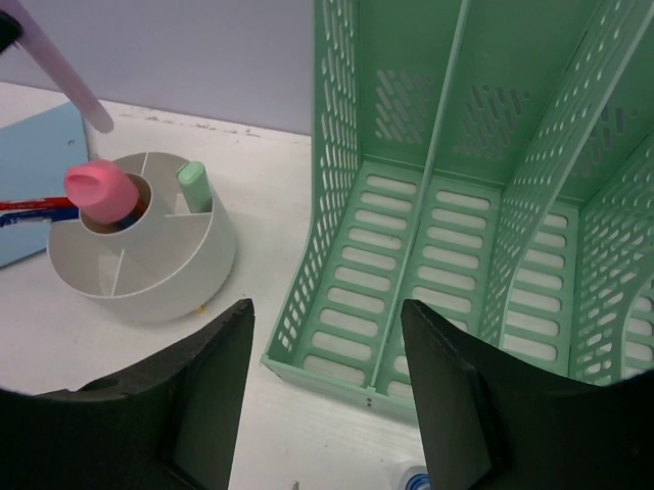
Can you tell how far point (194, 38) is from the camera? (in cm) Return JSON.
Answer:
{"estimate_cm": 41.6}
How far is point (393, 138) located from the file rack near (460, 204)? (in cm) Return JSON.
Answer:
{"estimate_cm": 10.2}
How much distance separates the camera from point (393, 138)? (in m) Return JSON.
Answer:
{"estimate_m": 0.417}
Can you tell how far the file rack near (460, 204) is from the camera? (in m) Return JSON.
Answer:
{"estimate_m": 0.434}
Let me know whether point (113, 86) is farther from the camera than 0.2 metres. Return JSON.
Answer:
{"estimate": true}
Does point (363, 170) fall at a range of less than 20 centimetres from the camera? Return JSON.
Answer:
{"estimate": false}
